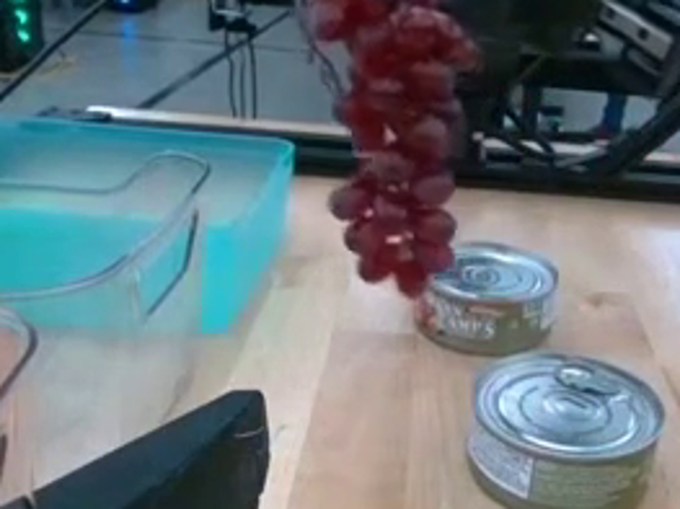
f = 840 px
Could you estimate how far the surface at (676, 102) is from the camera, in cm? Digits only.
70.1

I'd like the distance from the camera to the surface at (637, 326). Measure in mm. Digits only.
514

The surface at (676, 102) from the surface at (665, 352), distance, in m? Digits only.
0.309

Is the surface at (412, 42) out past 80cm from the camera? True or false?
false

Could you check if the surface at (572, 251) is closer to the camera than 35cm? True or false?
false

